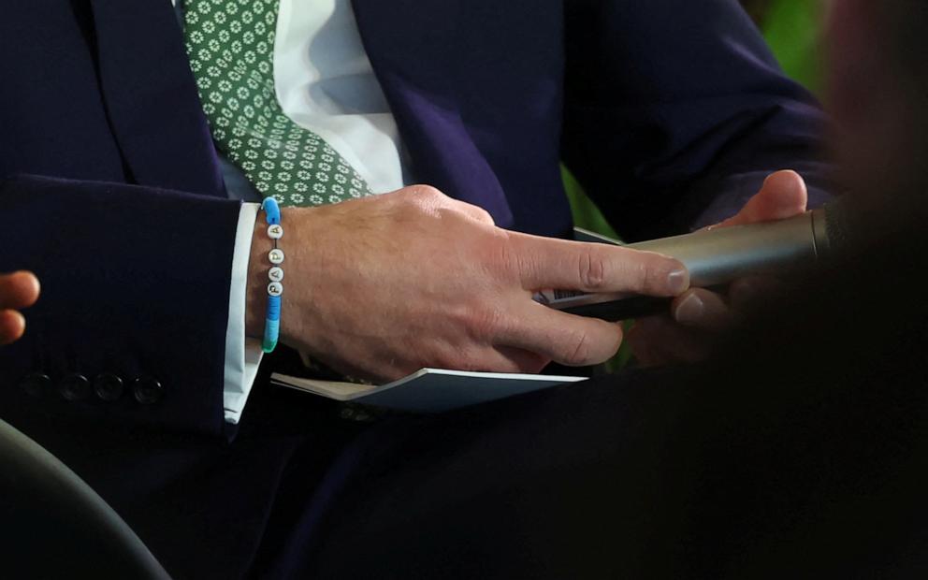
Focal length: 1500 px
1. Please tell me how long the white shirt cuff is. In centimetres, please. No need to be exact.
I make the white shirt cuff about 10 cm.
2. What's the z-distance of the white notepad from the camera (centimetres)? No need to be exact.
About 66 cm from the camera.
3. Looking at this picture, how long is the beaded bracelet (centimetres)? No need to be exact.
About 7 cm.
